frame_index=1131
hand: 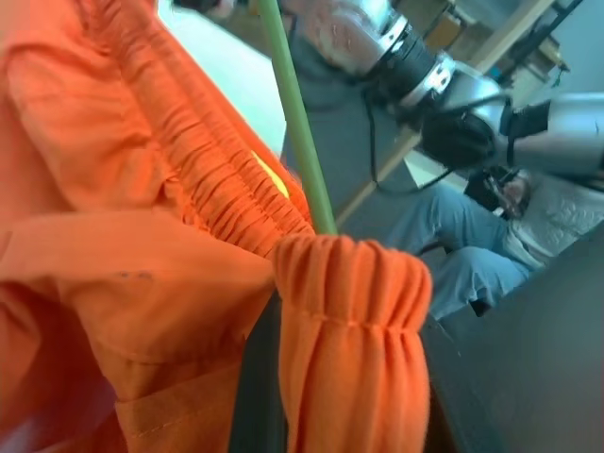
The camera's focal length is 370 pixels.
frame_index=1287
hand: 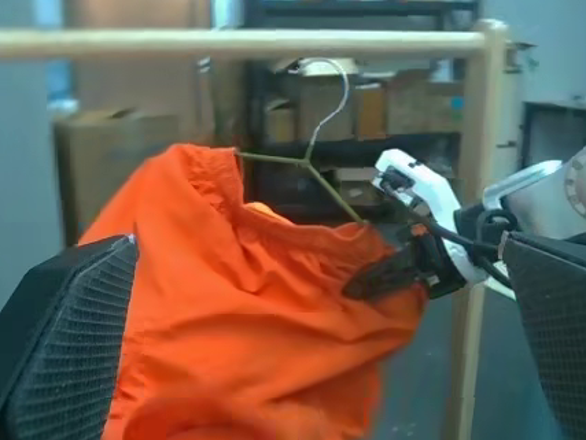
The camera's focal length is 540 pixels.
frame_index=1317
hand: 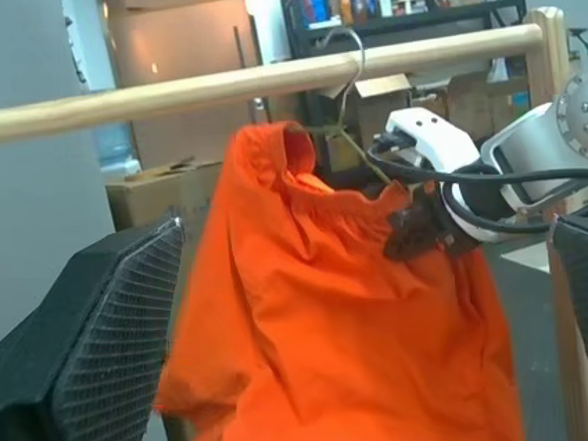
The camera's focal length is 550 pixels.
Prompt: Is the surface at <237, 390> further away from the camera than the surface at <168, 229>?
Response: yes

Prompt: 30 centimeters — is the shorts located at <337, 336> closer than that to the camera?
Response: no

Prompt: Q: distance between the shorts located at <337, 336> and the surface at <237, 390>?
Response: 9.2 centimeters

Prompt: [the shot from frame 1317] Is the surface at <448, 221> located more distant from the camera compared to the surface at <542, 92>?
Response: no

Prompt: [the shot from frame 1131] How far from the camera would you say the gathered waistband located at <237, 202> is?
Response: 12.0 centimeters

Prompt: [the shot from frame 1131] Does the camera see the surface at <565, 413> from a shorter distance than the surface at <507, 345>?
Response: yes

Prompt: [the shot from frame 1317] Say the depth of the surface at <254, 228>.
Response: 47.5 centimeters

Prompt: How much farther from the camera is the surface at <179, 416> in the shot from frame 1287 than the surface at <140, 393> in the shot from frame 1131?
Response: 31.7 centimeters

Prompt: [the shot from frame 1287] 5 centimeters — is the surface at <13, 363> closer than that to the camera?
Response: no

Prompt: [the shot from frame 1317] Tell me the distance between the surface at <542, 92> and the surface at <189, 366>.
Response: 41.1 centimeters

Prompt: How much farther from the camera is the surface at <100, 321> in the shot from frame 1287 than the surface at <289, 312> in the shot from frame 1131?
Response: 2.1 centimeters

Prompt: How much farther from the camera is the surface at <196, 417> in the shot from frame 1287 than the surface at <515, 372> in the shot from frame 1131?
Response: 16.7 centimeters

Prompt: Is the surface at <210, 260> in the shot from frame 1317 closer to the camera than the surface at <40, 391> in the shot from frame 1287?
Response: no

